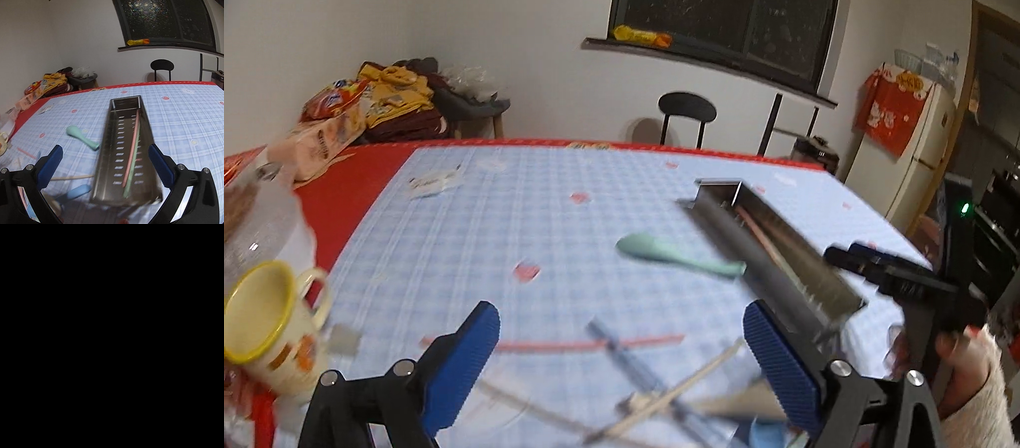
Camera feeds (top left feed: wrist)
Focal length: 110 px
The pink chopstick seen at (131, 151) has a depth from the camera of 20.2cm.
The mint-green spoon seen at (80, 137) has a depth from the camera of 26.3cm.
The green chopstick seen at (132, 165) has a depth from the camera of 17.5cm.
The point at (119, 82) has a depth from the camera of 126.9cm.
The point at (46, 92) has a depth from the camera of 76.2cm.
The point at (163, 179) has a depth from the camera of 6.8cm.
